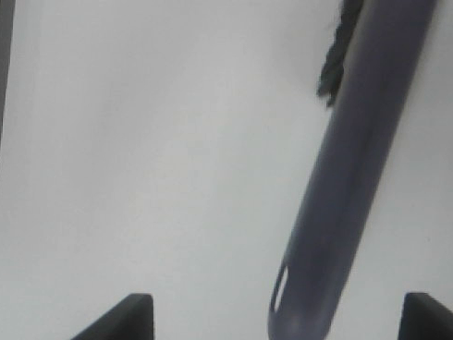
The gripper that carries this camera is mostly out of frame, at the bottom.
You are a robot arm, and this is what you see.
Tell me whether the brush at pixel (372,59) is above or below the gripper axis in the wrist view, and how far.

5.8 centimeters up

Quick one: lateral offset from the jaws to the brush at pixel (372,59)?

4.9 centimeters to the right

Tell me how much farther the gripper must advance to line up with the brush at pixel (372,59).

~13.5 centimeters

